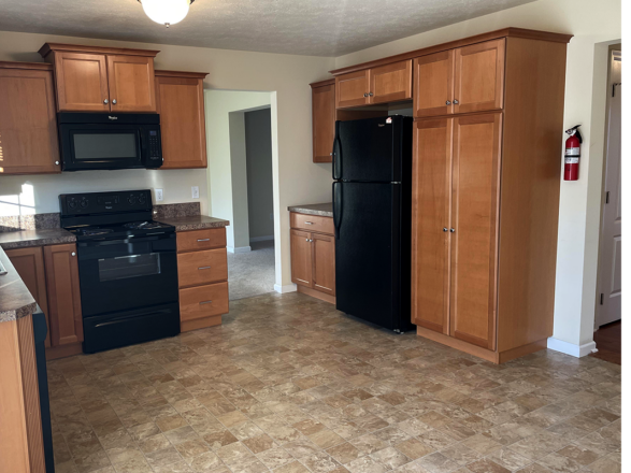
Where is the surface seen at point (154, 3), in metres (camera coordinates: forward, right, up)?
(2.73, -0.82, 1.18)

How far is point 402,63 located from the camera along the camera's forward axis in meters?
3.89

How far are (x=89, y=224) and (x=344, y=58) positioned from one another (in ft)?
9.41

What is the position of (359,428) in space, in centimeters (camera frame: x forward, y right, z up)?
(273, 21, -95)

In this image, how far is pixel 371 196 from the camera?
13.6 feet

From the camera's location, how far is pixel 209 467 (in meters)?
2.38

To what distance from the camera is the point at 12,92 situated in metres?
3.57

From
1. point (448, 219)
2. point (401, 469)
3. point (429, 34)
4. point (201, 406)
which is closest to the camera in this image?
point (401, 469)

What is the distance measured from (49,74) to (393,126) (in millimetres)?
2436

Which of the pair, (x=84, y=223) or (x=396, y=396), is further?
(x=84, y=223)

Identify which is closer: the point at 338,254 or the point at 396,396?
the point at 396,396

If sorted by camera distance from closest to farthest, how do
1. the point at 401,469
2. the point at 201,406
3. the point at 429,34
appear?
the point at 401,469 < the point at 201,406 < the point at 429,34

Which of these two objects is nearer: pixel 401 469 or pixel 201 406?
pixel 401 469

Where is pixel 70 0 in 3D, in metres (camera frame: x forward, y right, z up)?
(3.13, -1.45, 1.40)

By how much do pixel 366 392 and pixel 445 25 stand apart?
286 centimetres

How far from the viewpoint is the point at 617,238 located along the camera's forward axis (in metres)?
4.28

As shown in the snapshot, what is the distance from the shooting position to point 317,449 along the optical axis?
2.53 meters

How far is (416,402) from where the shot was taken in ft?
9.90

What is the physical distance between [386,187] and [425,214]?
0.34 metres

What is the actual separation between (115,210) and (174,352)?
4.22 ft

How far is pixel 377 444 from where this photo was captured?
2.58 meters

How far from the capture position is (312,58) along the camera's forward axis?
531 centimetres

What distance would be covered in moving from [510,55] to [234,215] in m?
5.06
